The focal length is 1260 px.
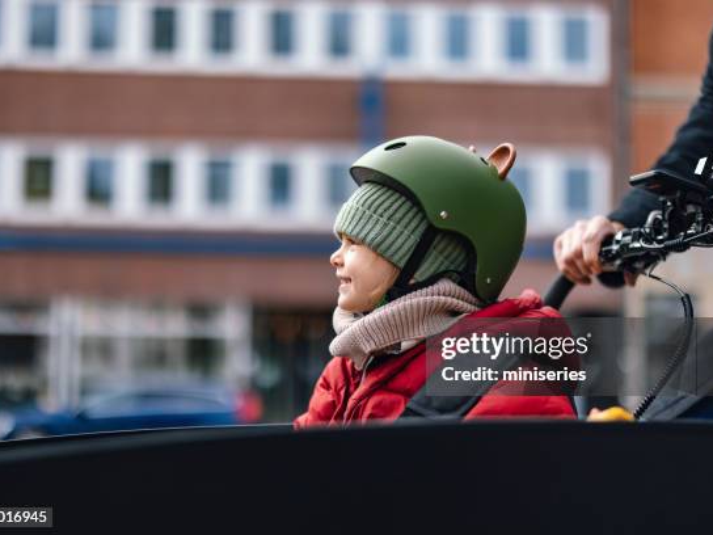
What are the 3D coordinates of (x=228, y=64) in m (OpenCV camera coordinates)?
(-2.75, -4.36, 27.03)

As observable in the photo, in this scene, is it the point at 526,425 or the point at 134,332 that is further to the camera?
the point at 134,332

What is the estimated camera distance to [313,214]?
2676 cm

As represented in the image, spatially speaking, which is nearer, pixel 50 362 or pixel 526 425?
pixel 526 425

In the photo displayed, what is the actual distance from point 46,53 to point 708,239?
85.8 ft

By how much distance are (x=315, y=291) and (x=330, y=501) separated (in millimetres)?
25142

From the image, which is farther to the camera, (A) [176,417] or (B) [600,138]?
(B) [600,138]

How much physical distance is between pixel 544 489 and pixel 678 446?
17 centimetres

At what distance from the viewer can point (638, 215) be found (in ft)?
8.89

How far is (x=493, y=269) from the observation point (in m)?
2.32

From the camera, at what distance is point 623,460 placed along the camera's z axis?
1.43 meters

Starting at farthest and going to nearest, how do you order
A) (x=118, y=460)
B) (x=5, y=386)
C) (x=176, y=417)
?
(x=5, y=386), (x=176, y=417), (x=118, y=460)

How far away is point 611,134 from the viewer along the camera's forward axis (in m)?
26.9

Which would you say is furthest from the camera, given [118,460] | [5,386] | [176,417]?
[5,386]

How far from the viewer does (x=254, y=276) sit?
86.5 feet

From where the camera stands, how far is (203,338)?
26478mm

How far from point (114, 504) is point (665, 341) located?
42.5 inches

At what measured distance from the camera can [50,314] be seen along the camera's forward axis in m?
26.2

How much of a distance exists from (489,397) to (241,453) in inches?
24.6

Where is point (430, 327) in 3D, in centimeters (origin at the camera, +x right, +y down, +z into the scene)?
(13, 11, 225)

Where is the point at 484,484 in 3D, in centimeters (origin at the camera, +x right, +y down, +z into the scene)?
(14, 24, 141)

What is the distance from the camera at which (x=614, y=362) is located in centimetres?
202

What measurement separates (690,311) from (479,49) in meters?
25.7
